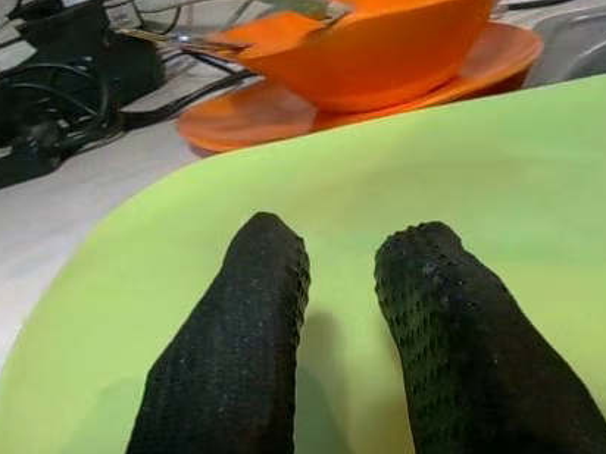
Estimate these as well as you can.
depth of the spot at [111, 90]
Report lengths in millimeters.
Roughly 503 millimeters
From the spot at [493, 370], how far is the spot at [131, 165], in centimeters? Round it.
Roughly 38 centimeters
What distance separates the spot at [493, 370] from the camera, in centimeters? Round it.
Roughly 7 centimeters
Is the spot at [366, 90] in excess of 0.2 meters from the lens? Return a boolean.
True
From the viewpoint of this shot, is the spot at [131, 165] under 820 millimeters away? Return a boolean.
True
